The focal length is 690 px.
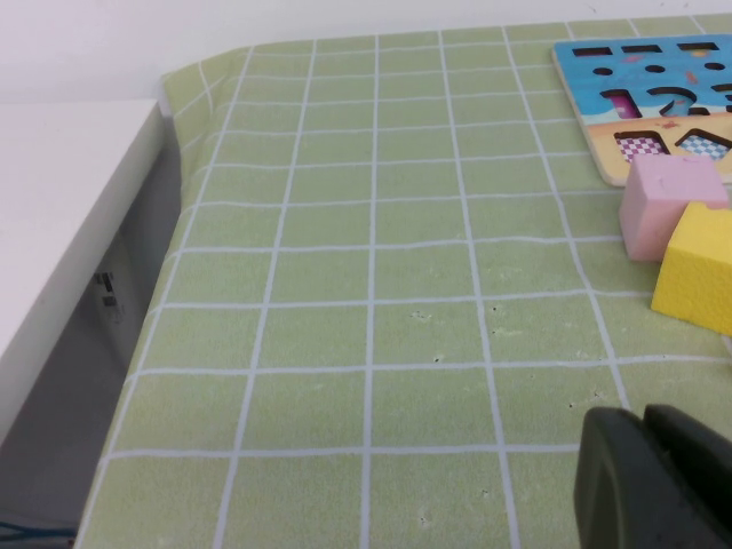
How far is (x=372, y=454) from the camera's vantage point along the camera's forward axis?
25.6 cm

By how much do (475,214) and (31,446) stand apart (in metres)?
0.43

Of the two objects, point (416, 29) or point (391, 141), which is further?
point (416, 29)

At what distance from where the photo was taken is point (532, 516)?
23.3 centimetres

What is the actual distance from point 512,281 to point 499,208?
62 millimetres

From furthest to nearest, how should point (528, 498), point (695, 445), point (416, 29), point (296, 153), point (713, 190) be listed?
point (416, 29), point (296, 153), point (713, 190), point (528, 498), point (695, 445)

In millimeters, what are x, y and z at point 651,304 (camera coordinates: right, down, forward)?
(123, 10, 305)

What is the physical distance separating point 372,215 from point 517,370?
132 millimetres

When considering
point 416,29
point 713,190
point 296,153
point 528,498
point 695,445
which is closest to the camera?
point 695,445

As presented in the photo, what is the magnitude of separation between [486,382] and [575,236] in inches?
4.40

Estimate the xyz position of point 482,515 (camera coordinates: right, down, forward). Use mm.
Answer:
(38, 79, 234)

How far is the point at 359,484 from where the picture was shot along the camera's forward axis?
0.810 ft

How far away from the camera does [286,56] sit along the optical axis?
0.56 metres

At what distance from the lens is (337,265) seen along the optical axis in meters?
0.34

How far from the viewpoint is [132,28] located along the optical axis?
58.2cm

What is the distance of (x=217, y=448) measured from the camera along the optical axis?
0.26 meters

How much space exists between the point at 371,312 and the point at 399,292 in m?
0.02

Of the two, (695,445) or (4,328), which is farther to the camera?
(4,328)

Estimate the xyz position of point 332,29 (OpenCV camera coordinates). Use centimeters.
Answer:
(-3.1, -21.1, 58.4)

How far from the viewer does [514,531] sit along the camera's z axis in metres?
0.23

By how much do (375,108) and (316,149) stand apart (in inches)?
2.57

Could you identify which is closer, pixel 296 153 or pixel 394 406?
pixel 394 406

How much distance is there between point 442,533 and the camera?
231 mm
